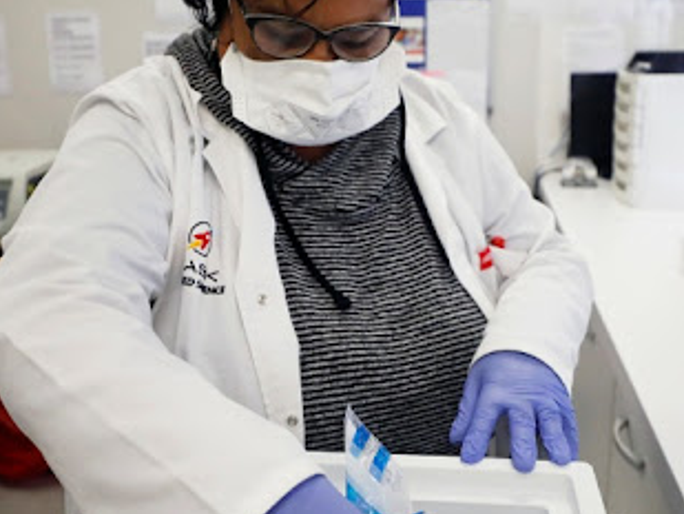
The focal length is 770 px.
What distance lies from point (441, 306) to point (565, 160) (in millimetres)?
1829

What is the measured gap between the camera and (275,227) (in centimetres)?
94

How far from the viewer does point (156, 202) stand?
35.4 inches

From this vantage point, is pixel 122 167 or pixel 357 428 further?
pixel 122 167

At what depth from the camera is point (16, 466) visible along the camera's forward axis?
8.27 feet

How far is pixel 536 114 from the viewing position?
8.89 ft

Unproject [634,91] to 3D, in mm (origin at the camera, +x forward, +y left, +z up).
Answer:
(2088, -822, 463)

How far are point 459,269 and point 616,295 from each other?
58 centimetres

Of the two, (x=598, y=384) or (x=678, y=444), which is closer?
(x=678, y=444)

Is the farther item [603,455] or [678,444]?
[603,455]

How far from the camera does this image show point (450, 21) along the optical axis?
2.68 meters

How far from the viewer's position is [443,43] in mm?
2700

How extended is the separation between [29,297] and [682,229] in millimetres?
1680

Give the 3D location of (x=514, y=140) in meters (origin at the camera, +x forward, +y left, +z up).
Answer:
(2.78, -0.64, 0.43)

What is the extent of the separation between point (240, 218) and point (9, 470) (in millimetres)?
1976

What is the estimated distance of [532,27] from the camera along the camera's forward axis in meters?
2.68

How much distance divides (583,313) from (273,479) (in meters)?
0.56

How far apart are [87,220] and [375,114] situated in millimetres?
387

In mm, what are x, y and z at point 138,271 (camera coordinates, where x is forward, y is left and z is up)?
(856, 218, -15)

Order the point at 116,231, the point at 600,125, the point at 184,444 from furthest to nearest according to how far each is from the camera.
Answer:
the point at 600,125, the point at 116,231, the point at 184,444

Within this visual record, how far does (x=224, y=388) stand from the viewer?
35.7 inches

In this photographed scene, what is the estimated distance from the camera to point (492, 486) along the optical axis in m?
0.71

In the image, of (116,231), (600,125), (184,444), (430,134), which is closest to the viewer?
(184,444)
